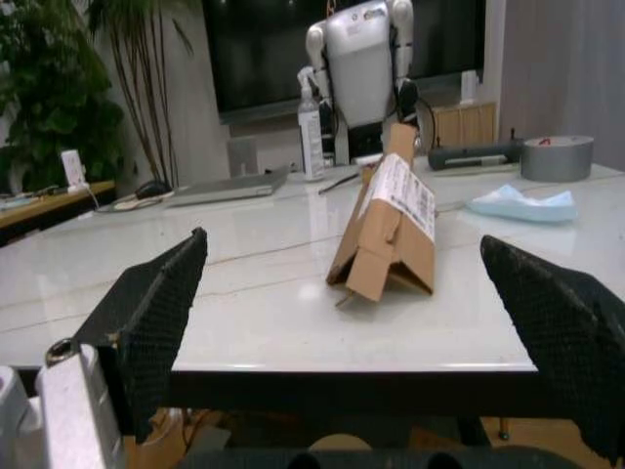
The distance from the camera to the torn brown cardboard box at pixel (386, 230) is 1 ft.
Taking the flat pale packet at pixel (518, 202) as the reference, pixel (82, 175) is farther away by 4 ft.
Pixel (347, 311) sits 1 ft from the camera.
